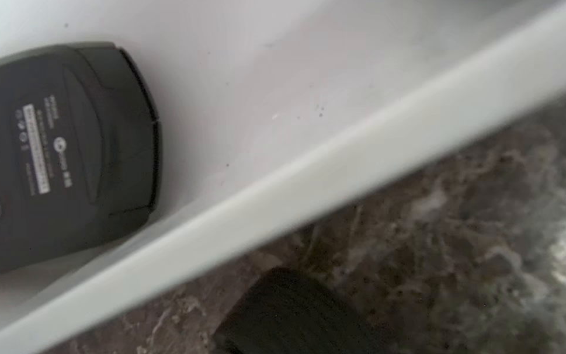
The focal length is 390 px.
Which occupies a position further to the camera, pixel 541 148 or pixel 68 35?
pixel 68 35

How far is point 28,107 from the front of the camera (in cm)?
10.0

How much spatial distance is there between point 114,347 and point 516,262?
0.444 feet

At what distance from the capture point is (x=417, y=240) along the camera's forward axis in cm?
10.0

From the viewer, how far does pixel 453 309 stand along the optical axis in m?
0.099

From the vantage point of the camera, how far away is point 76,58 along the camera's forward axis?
0.100 metres

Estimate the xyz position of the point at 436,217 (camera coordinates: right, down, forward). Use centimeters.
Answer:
(3.6, 0.9, 9.7)

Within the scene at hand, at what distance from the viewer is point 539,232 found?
0.297ft

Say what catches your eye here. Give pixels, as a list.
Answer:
- storage box (318, 190)

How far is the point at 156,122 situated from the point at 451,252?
0.270 ft

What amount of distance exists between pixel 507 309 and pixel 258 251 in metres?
0.064

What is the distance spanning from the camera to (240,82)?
0.351ft

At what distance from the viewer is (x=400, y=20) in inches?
3.68

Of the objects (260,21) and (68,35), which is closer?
(260,21)

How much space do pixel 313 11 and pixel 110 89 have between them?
55 millimetres

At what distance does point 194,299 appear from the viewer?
0.423 ft

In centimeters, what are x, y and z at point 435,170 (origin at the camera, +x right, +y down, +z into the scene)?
(3.6, -0.1, 9.5)
